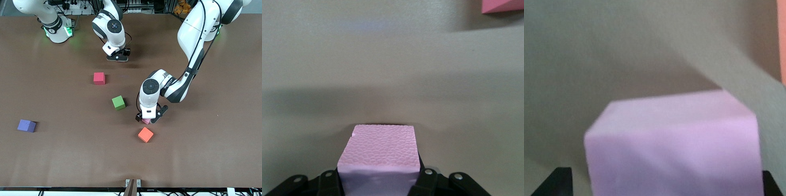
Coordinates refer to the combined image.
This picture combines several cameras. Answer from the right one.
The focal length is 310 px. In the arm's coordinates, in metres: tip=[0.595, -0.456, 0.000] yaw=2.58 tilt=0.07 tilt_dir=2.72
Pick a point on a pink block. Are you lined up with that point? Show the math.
Pink block: pixel (676, 177)
Spot straight below the gripper: (663, 185)
Offset right in the picture: about 0.005 m
Offset up in the picture: about 0.028 m
Picture right, in the arm's axes = (cos(yaw), sin(yaw)) = (cos(2.58), sin(2.58)) = (-0.846, 0.533)
Picture up, in the arm's axes = (-sin(yaw), cos(yaw)) = (-0.533, -0.846)
Move = offset right * picture right + offset up * picture up = 0.005 * (-0.846, 0.533) + 0.028 * (-0.533, -0.846) = (-0.019, -0.021) m
Target = tip + move = (0.595, -0.456) + (-0.019, -0.021) = (0.576, -0.477) m
Distance to move = sqrt((-0.019)^2 + (-0.021)^2) = 0.028 m
Lined up (within 0.02 m)? 0.028 >= 0.02, so no
